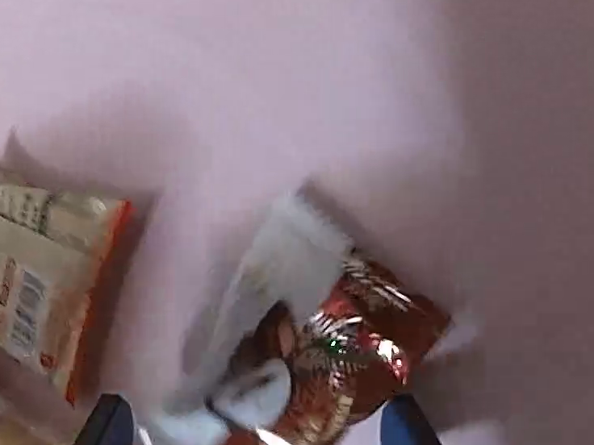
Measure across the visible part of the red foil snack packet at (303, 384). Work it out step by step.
True size ≈ 4.2 cm
Opposite edges: (218, 317), (352, 423)
Size in the image = √((352 - 218)² + (423 - 317)²) = 171 px
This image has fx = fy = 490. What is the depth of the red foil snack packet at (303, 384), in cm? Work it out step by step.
Distance = focal length × true size / size in the image = 490 × 4.2 / 171 = 12.0 cm
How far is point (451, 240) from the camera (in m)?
0.12
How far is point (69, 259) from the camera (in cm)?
14.4
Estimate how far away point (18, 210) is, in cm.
14.8
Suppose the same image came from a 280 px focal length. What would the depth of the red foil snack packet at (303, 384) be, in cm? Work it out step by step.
Distance = focal length × true size / size in the image = 280 × 4.2 / 171 = 6.9 cm
